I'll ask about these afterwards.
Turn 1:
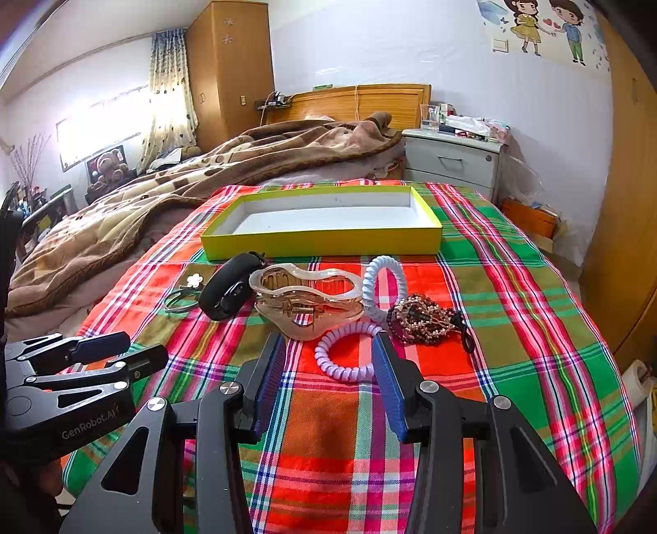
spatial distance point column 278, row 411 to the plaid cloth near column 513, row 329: 0.196 metres
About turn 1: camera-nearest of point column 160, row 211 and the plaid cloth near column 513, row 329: the plaid cloth near column 513, row 329
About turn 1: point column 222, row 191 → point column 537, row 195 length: 1.294 metres
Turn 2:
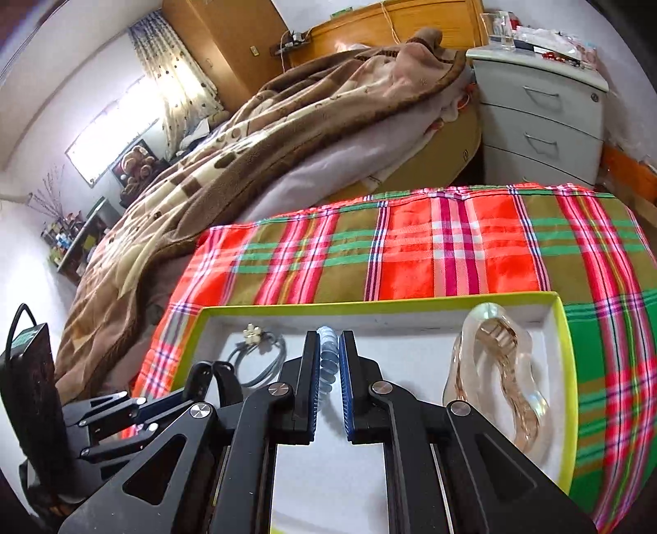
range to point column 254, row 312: 0.193 metres
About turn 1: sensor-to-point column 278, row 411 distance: 0.138 metres
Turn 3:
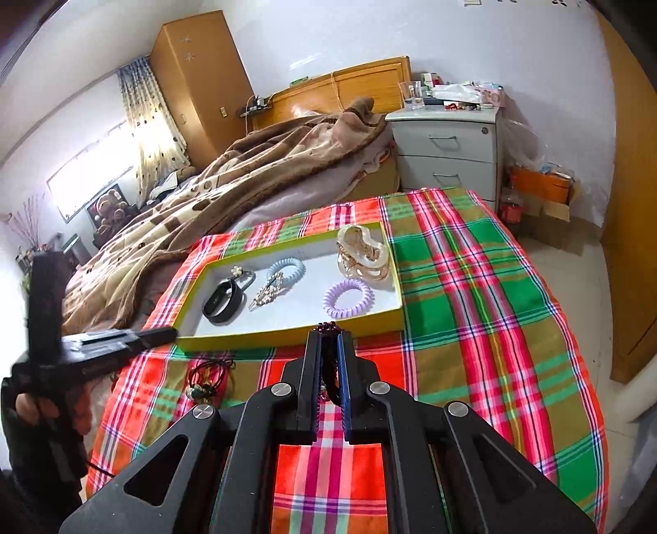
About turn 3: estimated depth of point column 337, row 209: 0.427 metres
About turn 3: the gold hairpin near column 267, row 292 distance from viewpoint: 0.315 metres
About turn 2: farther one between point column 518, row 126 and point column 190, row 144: point column 190, row 144
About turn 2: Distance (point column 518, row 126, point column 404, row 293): 0.683 metres
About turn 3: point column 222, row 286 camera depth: 0.340 metres
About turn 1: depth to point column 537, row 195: 0.844 metres
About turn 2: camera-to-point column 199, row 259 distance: 0.329 metres
